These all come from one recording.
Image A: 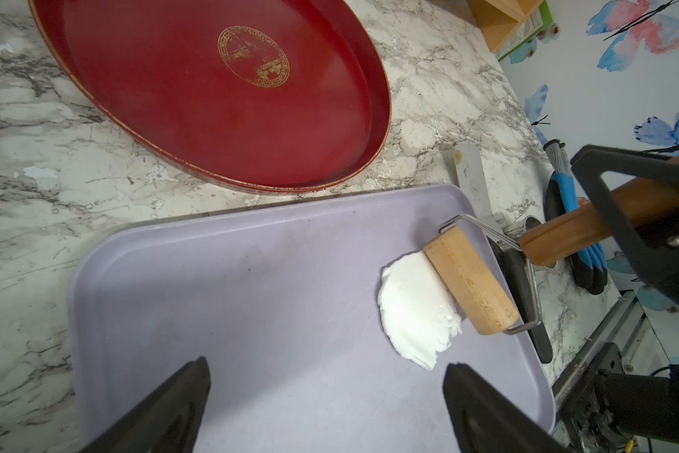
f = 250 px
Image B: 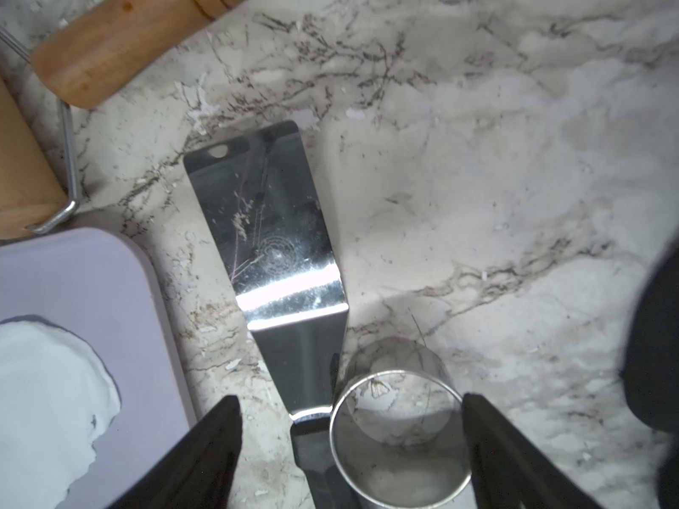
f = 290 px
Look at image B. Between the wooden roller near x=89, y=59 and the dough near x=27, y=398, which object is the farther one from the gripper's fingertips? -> dough
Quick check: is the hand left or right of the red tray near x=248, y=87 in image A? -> right
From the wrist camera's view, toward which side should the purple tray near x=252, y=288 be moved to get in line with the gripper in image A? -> right
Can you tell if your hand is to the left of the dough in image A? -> Yes.
